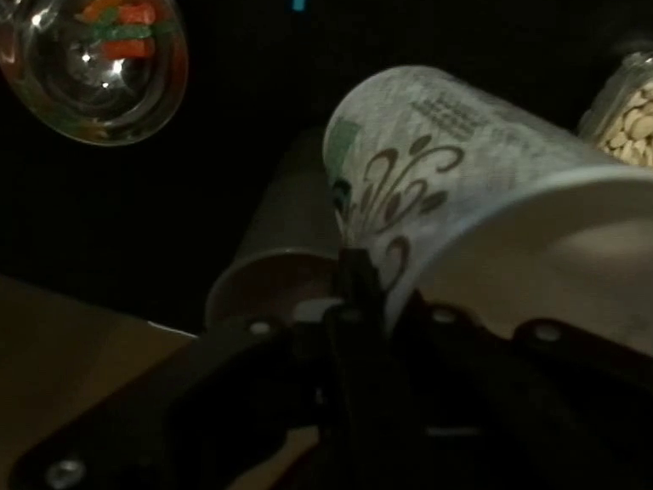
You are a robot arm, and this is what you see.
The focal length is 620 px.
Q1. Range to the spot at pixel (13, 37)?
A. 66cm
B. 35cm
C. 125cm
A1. B

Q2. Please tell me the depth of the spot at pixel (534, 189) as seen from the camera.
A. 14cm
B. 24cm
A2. A

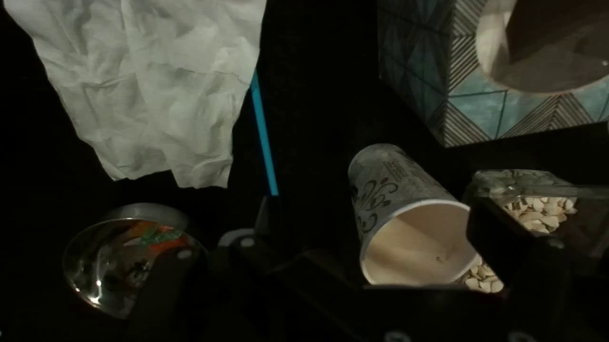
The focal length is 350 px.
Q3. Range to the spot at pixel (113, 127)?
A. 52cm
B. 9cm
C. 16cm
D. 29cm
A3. D

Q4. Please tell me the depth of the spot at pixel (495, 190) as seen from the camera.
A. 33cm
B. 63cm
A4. A

